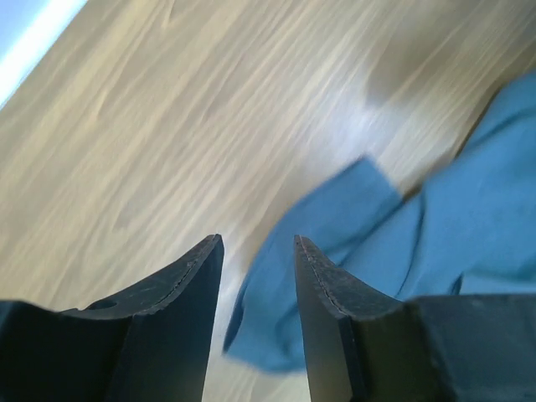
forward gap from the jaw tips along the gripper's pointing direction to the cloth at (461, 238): 5.1cm
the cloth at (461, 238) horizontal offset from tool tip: 14.7cm right
